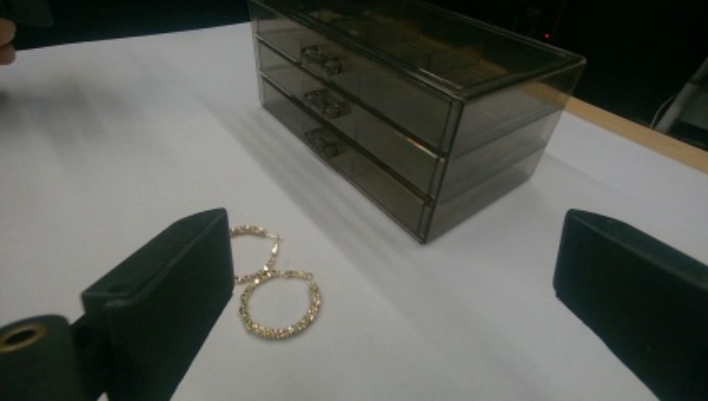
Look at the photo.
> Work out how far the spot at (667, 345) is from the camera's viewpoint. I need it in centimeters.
7
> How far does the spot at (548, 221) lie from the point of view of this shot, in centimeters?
27
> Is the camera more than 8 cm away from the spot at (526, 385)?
yes
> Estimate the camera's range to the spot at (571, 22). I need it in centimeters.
171
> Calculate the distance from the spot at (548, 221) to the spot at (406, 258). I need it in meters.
0.12
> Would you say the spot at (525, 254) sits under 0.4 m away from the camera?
yes
